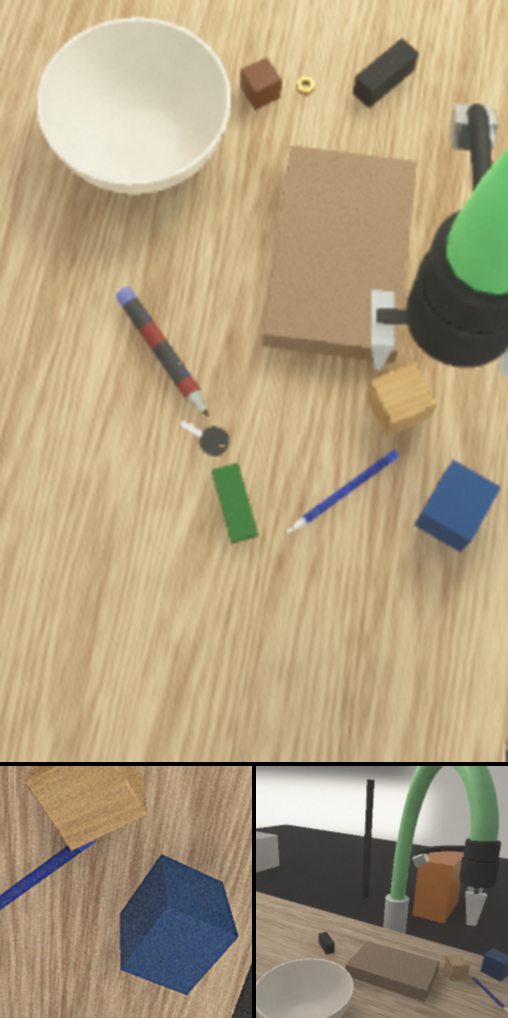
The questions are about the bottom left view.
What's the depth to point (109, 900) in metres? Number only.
0.336
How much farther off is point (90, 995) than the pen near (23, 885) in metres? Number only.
0.075
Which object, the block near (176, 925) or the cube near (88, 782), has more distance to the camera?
block
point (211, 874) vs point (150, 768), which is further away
point (211, 874)
